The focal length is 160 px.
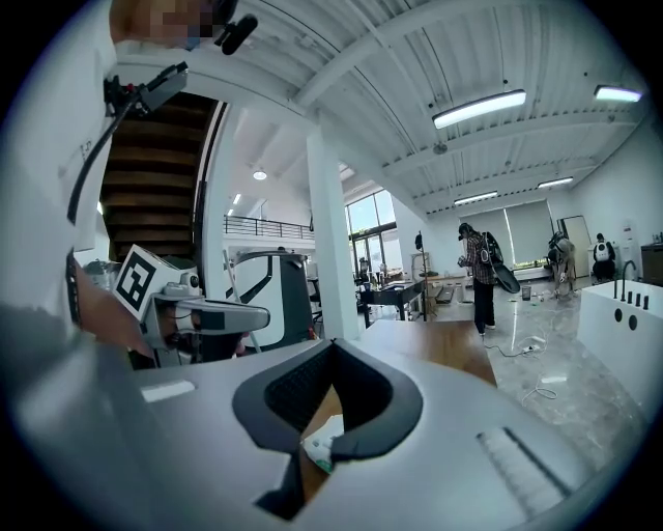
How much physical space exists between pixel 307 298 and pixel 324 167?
1242 mm

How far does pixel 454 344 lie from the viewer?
20.07 inches

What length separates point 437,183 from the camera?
302.0 centimetres

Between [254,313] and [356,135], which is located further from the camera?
[356,135]

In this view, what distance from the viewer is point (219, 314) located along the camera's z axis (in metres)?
0.133

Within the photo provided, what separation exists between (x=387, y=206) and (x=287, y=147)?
4.579 metres

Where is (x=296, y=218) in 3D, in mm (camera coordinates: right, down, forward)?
(-1849, -2238, 7506)

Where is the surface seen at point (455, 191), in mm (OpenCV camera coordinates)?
(3023, -1789, 3107)

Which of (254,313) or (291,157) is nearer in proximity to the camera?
(254,313)

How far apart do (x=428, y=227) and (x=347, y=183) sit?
4.170 meters

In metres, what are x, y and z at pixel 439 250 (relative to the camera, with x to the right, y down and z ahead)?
(3.695, -0.443, 4.835)

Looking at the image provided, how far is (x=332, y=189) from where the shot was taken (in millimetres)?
1310

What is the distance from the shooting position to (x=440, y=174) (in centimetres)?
267.7

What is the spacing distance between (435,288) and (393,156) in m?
3.944

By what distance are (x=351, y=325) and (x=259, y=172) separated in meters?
6.680

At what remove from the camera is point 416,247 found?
9.178ft

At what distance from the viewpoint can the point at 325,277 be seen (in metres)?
1.299

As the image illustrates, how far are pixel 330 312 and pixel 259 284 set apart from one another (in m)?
0.647

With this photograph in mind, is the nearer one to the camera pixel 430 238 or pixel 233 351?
pixel 233 351

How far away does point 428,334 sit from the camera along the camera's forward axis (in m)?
0.666

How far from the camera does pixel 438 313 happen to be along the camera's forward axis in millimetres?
2759

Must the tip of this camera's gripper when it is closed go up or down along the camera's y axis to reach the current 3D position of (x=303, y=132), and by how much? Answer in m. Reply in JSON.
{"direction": "up", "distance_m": 1.500}

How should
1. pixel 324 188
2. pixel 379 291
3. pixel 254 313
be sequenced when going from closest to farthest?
pixel 254 313 < pixel 324 188 < pixel 379 291

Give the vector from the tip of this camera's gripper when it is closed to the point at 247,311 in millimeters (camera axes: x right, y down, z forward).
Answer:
(-86, -1, 44)

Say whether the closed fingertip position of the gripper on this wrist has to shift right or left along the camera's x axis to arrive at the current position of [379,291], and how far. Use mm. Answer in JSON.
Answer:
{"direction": "right", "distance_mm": 483}

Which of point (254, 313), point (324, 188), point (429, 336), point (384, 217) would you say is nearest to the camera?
point (254, 313)

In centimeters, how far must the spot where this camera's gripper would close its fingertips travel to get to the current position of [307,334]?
146.6
